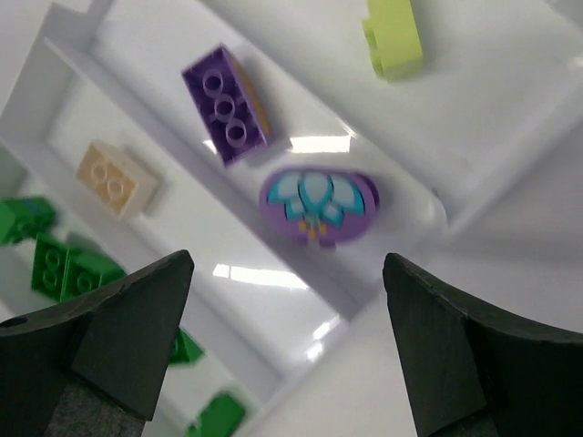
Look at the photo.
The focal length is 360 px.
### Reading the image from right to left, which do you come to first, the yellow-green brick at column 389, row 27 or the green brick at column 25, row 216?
the yellow-green brick

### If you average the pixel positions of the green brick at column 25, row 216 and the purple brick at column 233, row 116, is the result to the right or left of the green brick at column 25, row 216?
right

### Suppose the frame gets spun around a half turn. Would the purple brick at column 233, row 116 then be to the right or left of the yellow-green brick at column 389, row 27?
right

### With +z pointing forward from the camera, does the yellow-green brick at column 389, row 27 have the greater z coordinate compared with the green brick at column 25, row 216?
no

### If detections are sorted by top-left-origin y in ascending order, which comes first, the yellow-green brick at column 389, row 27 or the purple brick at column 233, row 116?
the yellow-green brick

